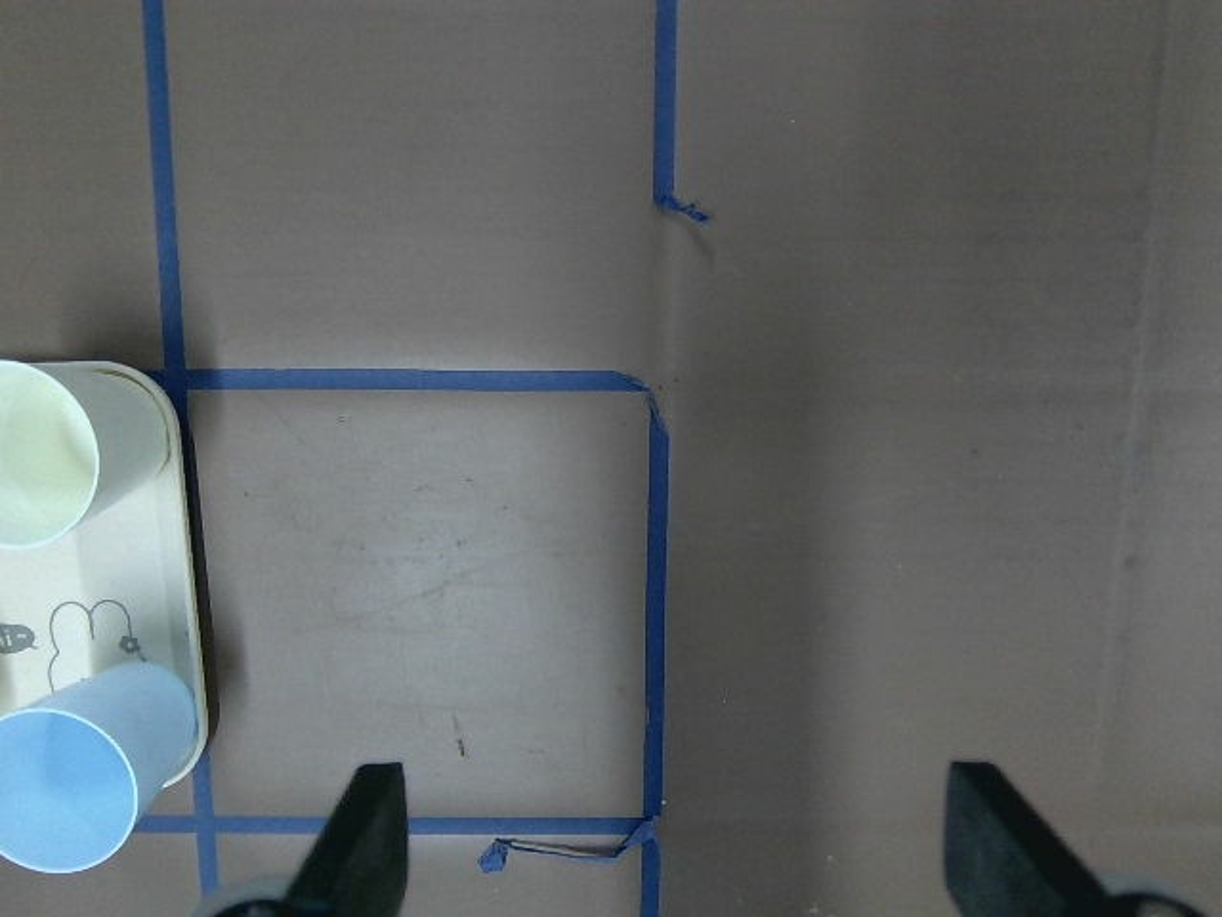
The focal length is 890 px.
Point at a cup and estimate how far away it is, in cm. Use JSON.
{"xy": [90, 753], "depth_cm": 44.8}
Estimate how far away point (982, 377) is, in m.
0.44
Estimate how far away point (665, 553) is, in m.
0.46
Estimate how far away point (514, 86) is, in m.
0.42
